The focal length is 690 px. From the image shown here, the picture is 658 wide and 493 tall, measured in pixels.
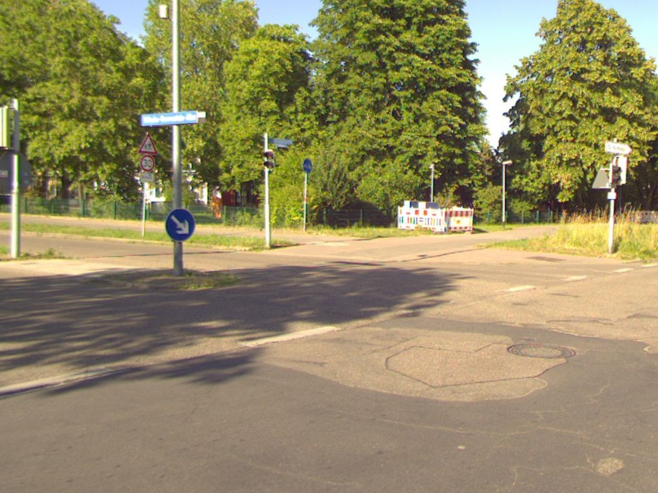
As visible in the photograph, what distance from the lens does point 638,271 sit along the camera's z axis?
1475 centimetres

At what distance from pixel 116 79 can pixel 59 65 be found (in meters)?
3.29

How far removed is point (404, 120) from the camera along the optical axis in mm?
43361

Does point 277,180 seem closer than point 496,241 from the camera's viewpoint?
No

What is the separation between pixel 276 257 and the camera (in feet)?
52.4

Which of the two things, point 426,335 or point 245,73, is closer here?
point 426,335

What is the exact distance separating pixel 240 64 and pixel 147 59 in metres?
5.45

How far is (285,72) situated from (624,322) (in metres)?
36.6

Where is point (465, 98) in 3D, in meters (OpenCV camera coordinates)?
(8.60, -8.90, 42.04)

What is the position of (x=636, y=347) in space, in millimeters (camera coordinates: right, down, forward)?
(3146, 1006, 6770)

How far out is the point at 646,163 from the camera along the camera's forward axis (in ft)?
207

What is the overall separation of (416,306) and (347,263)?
5.48 m

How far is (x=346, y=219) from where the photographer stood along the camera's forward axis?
99.2 feet

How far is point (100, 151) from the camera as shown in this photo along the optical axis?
117 ft

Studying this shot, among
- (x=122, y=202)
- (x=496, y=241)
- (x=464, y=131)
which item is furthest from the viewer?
(x=464, y=131)

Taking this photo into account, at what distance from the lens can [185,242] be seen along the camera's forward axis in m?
20.5

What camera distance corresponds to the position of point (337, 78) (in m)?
42.5

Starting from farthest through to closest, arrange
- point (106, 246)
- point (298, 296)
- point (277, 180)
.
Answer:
point (277, 180), point (106, 246), point (298, 296)

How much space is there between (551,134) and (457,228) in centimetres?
2677

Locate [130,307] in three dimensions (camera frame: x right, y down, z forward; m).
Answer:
(-2.43, 0.72, 8.86)

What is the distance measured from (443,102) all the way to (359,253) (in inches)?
982

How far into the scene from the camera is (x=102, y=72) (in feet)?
119
